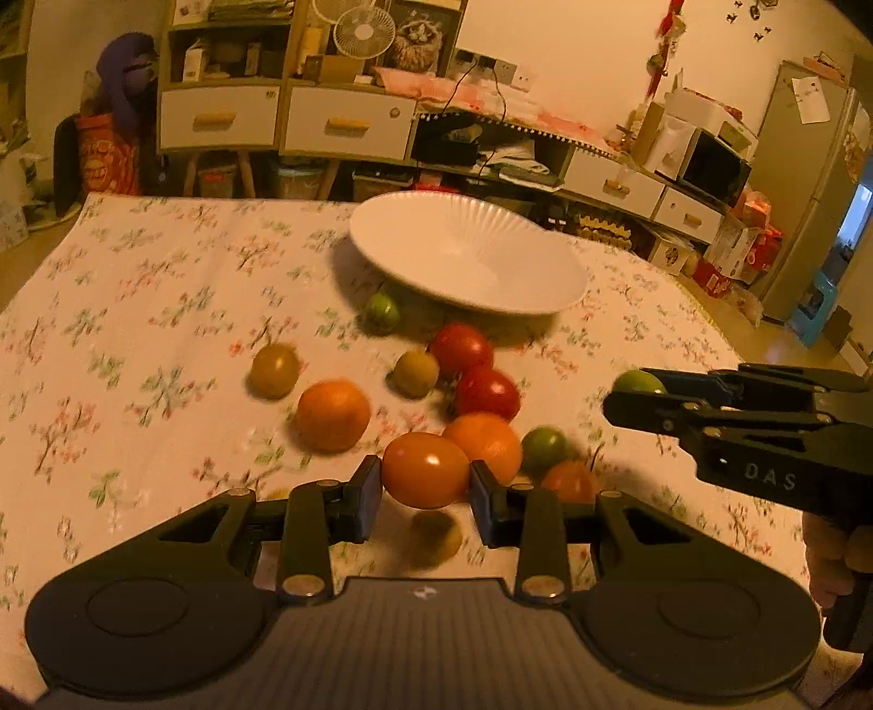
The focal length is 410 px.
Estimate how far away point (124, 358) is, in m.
0.209
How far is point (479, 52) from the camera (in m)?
1.081
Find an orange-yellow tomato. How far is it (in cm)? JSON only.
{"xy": [426, 469], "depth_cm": 13.9}
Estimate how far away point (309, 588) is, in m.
0.059
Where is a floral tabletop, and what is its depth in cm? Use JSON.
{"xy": [163, 305], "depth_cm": 25.0}
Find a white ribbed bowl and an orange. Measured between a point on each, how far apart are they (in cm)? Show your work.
White ribbed bowl: at (468, 256), depth ≈ 38.1 cm
Orange: at (333, 414), depth ≈ 19.0 cm
Difference in the image plane ≈ 15.9 cm
Depth difference = 38.1 − 19.0 = 19.1 cm
Straight-line distance = √(difference in the image plane² + depth difference²) = √(15.9² + 19.1²) = 24.9 cm
